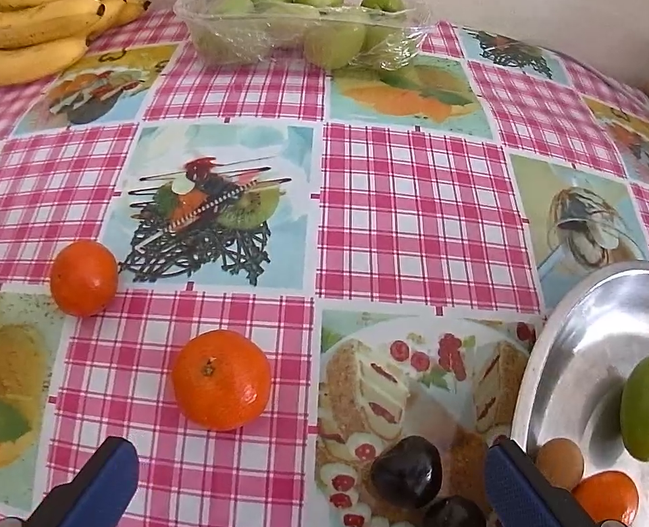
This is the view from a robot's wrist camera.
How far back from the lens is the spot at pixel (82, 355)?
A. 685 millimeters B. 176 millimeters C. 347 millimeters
B
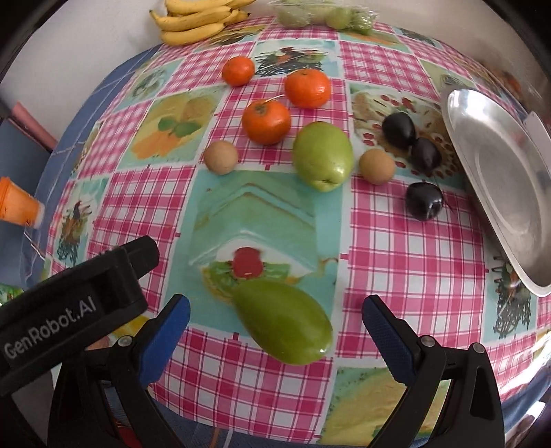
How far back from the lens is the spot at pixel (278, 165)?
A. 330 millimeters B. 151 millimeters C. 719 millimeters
B
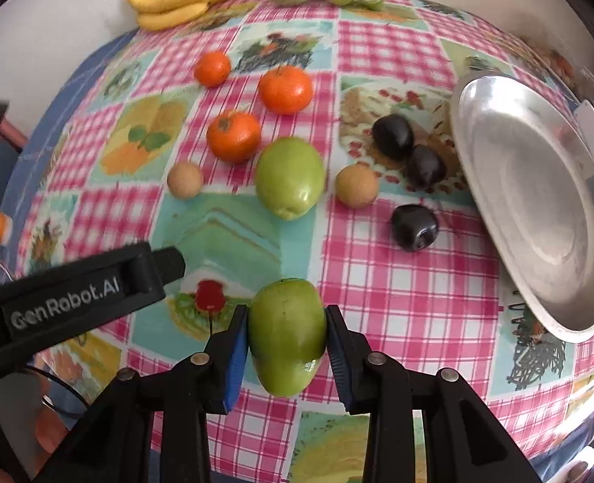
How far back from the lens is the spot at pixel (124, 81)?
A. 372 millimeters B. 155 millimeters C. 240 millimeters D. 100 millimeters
C
